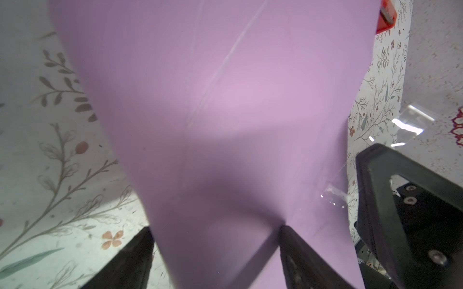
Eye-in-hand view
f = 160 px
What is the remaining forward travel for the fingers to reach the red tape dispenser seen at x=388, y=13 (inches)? Something like 3.7 in.
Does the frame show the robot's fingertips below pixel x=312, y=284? No.
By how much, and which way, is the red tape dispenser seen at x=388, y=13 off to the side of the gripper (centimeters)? Just about 13.6 cm to the right.
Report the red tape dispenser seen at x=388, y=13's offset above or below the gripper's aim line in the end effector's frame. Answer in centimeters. It's 11.6 cm up.
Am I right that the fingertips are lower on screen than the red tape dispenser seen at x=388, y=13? Yes.
